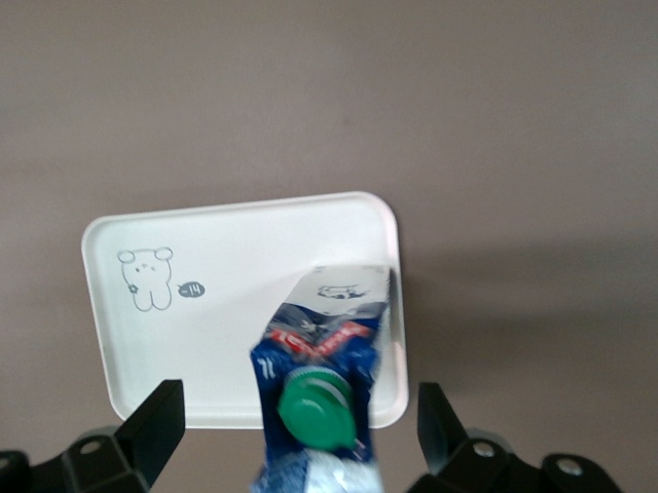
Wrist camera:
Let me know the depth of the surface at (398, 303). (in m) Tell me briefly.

The range from the camera to the surface at (398, 303) is 0.348m.

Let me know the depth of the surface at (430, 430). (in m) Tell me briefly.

The range from the camera to the surface at (430, 430) is 0.129m.

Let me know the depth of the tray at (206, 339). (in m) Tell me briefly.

The range from the camera to the tray at (206, 339) is 0.388m.

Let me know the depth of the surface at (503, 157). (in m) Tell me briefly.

The range from the camera to the surface at (503, 157) is 0.329m.

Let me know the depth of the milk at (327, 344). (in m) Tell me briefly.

The range from the camera to the milk at (327, 344) is 0.188m.

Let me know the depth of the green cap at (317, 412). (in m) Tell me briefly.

The range from the camera to the green cap at (317, 412) is 0.161m.

